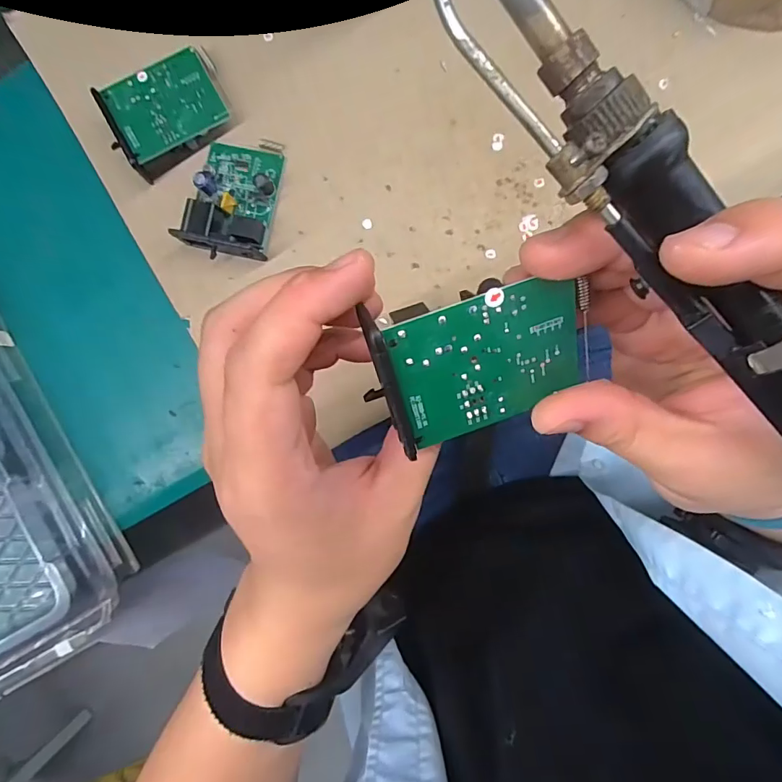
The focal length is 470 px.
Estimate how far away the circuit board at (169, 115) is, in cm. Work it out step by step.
Edge pixels: (111, 146), (223, 97)
Physical size ≈ 7.4 cm
Size in the image = √((223 - 111)² + (146 - 97)²) = 122 px
Depth = focal length × physical size / size in the image = 470 × 7.4 / 122 = 28.5 cm
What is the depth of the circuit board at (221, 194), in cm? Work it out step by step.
Edge pixels: (234, 144), (212, 259)
Physical size ≈ 7.1 cm
Size in the image = √((234 - 212)² + (259 - 144)²) = 117 px
Depth = focal length × physical size / size in the image = 470 × 7.1 / 117 = 28.5 cm
